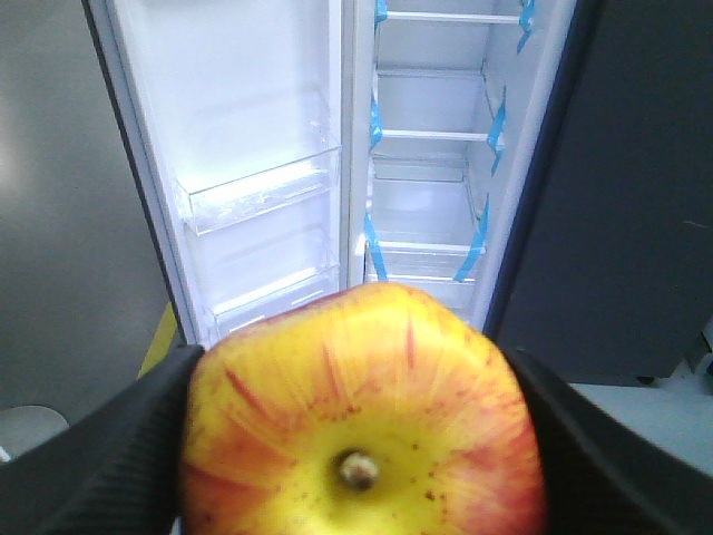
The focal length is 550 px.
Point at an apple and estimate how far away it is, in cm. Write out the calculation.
Location: (358, 412)
Endpoints: (188, 409), (526, 409)
Size in pixels = 526 - 188 = 338 px
Actual size ≈ 5.9 cm
Depth = focal length · actual size / size in pixels = 550 · 5.9 / 338 = 9.6 cm
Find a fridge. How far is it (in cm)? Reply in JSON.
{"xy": [323, 147], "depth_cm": 96.8}
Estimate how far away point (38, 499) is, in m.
0.071
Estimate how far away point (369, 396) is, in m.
0.090
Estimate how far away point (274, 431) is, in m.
0.090
